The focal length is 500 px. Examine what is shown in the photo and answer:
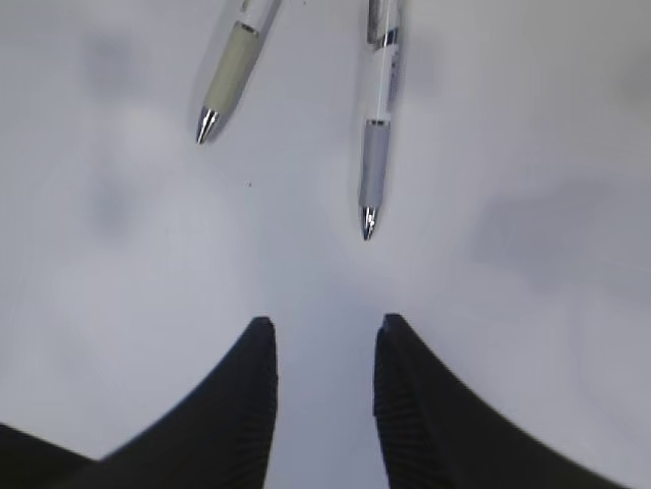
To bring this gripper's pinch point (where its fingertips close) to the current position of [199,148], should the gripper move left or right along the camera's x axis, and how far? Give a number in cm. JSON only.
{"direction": "left", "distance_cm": 6.0}

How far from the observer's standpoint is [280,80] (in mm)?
236

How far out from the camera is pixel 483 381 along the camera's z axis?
0.26 m

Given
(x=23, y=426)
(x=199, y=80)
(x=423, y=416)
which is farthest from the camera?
(x=23, y=426)

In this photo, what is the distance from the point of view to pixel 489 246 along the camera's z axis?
250 millimetres

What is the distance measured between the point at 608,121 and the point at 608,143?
10 millimetres

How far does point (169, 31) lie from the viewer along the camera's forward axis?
232 millimetres

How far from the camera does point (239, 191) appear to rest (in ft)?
0.80

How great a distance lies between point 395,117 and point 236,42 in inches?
3.17

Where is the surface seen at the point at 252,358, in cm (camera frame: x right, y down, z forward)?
(-1.4, 2.5, 9.5)

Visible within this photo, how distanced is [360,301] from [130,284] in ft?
0.38

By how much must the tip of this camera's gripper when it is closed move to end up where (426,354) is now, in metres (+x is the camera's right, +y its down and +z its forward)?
(0.021, 0.000, -0.023)

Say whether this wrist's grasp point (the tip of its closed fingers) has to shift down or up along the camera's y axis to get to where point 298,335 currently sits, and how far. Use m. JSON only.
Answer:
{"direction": "down", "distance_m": 0.031}

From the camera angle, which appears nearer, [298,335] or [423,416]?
[423,416]

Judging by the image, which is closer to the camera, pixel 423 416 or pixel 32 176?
pixel 423 416

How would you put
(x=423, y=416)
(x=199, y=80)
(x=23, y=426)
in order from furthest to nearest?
(x=23, y=426), (x=199, y=80), (x=423, y=416)

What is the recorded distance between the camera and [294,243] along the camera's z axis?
9.72 inches

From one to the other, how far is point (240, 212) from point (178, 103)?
0.192ft

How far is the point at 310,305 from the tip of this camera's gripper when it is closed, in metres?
0.13

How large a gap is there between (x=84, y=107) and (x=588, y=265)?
25.7 centimetres

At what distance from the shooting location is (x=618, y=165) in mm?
247

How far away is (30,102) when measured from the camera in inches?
9.24

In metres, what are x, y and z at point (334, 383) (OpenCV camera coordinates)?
(0.003, 0.081, 0.258)

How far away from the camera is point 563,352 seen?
25.9 cm

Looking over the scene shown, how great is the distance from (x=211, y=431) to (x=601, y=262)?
0.781ft

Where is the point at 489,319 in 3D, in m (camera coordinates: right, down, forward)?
(0.083, 0.048, 0.255)
